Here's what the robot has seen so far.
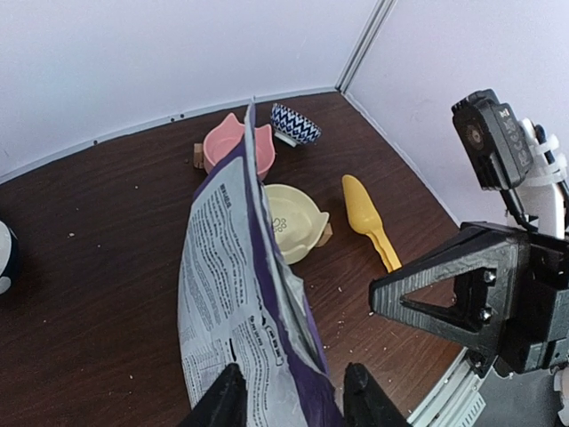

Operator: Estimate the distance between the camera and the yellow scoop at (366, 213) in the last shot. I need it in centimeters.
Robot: 51.3
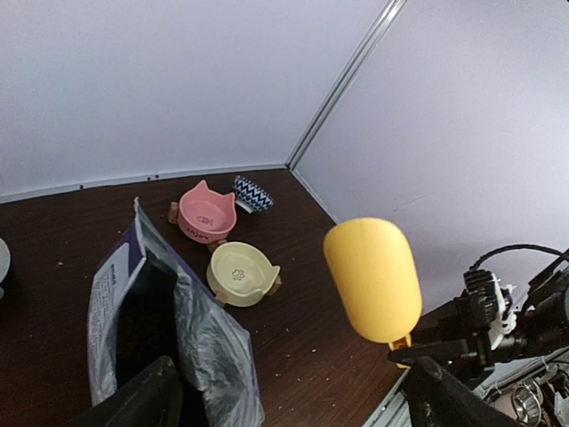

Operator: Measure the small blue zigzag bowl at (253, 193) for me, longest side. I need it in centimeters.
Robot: 9.7
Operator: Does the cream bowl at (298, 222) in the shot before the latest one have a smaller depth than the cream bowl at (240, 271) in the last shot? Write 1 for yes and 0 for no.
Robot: 1
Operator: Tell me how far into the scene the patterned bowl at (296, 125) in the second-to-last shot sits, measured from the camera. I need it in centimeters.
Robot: 54.3
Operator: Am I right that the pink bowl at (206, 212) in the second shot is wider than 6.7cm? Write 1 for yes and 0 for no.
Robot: 1
